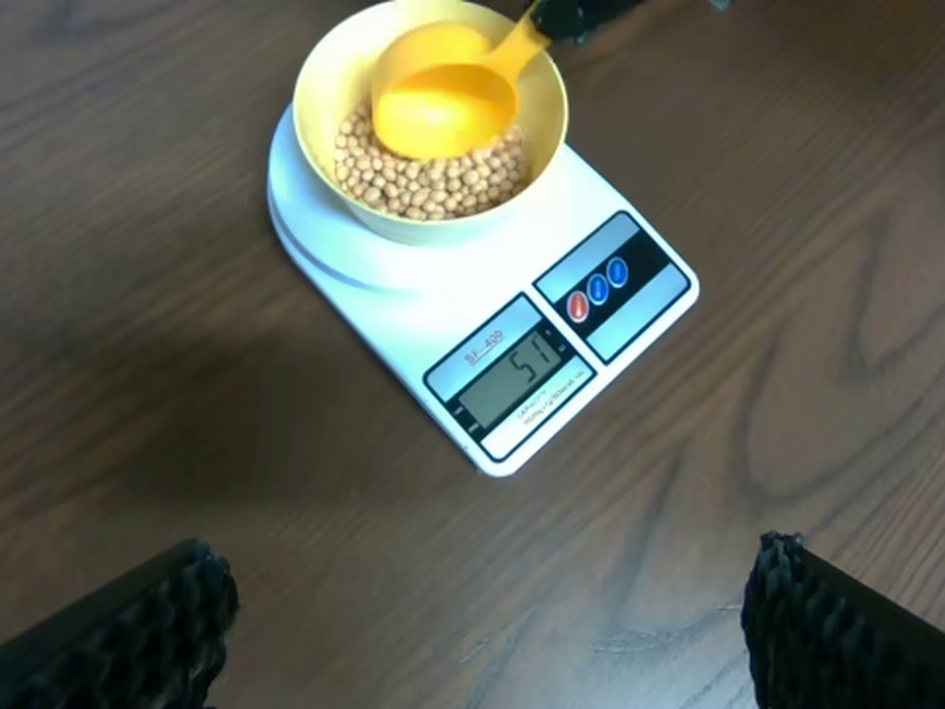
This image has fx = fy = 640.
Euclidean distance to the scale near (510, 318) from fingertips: 22.9 cm
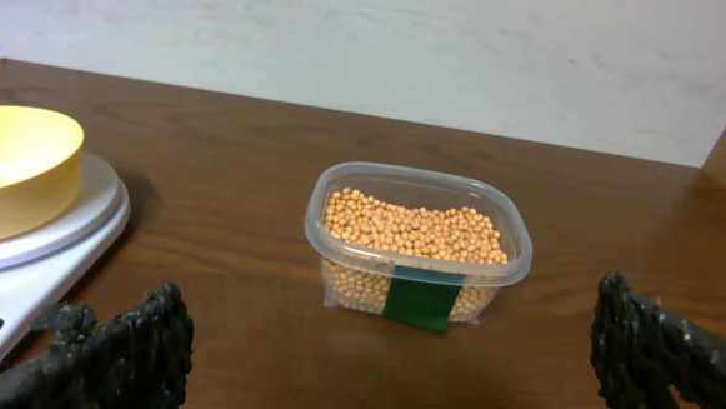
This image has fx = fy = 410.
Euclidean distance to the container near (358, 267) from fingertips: 15.9 cm
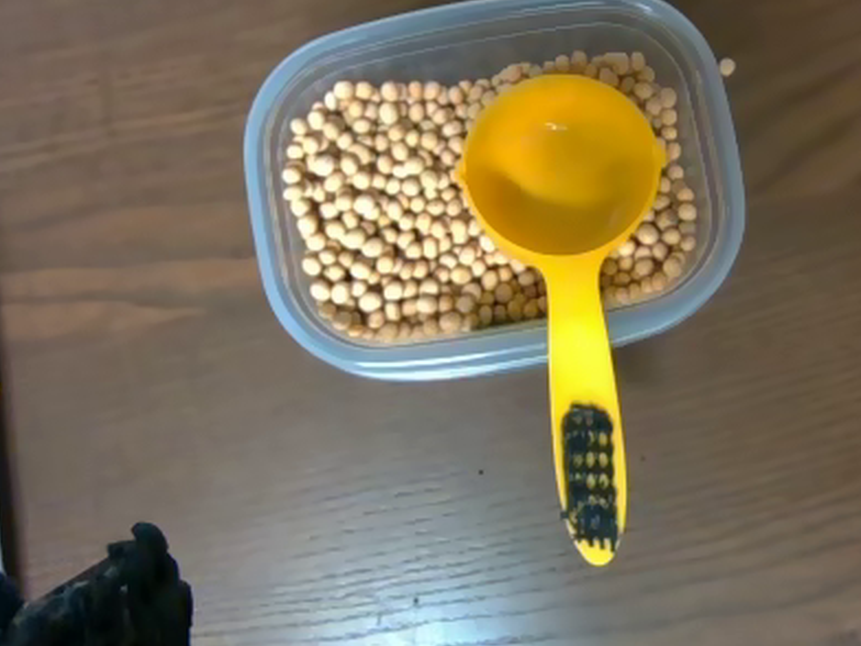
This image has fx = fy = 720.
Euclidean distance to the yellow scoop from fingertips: 17.9 cm
